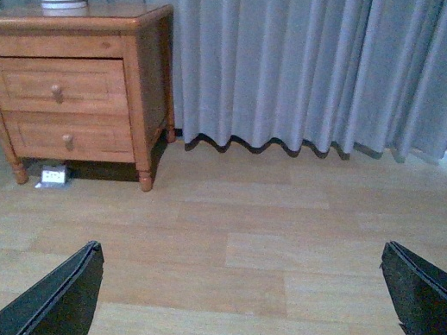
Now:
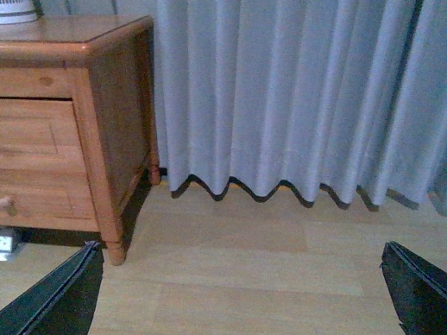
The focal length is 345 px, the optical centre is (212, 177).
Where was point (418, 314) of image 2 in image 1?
on the gripper
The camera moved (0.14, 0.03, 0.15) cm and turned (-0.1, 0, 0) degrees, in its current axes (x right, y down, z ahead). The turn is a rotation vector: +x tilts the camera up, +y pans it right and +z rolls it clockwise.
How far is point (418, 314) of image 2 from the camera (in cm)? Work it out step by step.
Same point in image 1: it moves with the camera, so can't triangulate
Estimated depth ≈ 8.5 cm
